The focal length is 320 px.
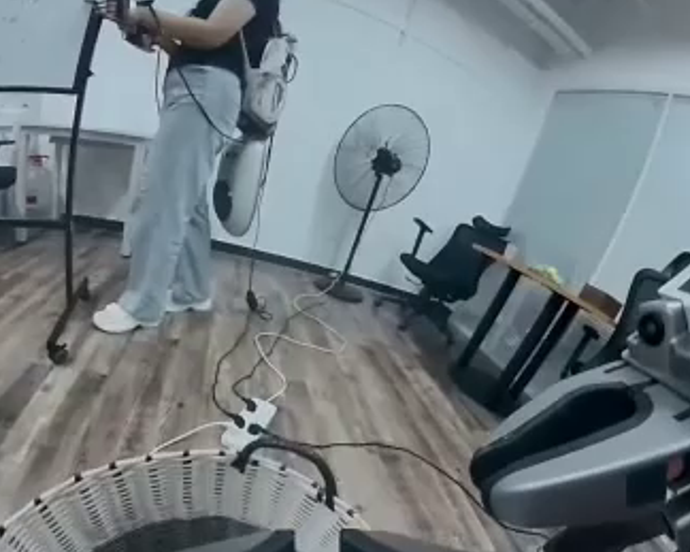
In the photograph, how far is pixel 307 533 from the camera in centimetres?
31.6

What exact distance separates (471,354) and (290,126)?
220.0 centimetres

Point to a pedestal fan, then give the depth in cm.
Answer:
(382,165), 251.5 cm

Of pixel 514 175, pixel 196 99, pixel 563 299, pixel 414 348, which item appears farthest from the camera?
pixel 514 175

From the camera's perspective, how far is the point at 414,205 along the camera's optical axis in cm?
304.9

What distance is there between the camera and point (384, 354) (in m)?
1.811

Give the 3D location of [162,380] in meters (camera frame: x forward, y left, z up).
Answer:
(0.927, 0.603, -0.315)

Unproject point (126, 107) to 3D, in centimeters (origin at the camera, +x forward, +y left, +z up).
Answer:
(212.9, 154.0, 134.5)

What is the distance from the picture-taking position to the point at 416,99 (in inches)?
110.74

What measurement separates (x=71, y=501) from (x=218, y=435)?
25.12 inches

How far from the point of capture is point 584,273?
7.168ft

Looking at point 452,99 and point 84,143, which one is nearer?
point 84,143

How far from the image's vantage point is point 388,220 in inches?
119.58

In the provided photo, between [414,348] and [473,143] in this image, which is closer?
[414,348]

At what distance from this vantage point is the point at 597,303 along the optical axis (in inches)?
56.93

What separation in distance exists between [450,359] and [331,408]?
1333mm

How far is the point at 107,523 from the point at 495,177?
3.592 m

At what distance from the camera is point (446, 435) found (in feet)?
4.052
